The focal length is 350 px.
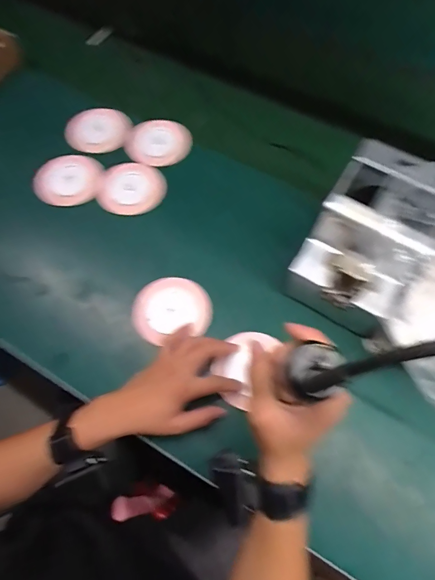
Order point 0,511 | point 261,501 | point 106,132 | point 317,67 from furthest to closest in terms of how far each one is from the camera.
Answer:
point 317,67 > point 106,132 > point 0,511 > point 261,501

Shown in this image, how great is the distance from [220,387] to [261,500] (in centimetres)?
13.0

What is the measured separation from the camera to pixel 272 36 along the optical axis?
785mm

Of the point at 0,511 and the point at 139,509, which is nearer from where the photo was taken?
the point at 0,511

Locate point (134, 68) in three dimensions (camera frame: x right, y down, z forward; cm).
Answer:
(-20.6, -55.2, 88.1)

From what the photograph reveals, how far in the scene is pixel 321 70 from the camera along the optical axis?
0.98 meters

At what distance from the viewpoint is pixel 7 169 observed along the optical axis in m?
0.66

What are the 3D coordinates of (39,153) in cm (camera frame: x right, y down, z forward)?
(-32.9, -25.2, 65.1)

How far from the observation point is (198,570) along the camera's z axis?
50.1 centimetres

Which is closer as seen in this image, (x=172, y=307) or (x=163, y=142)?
(x=172, y=307)

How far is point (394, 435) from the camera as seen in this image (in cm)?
43.7

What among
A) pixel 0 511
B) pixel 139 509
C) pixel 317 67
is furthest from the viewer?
pixel 317 67

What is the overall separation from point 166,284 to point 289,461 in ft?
0.97

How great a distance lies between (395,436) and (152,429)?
0.979 ft

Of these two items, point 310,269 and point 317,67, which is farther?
point 317,67

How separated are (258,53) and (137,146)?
1.437ft

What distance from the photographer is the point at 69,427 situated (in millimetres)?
409

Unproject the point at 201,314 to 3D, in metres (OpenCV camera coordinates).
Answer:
(-0.022, 0.036, 0.508)

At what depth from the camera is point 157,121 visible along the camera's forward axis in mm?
634

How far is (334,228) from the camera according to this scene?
0.42 metres

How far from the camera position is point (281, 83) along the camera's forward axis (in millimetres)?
951

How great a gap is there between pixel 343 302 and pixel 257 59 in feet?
2.24

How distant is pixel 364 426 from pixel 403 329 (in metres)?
0.13
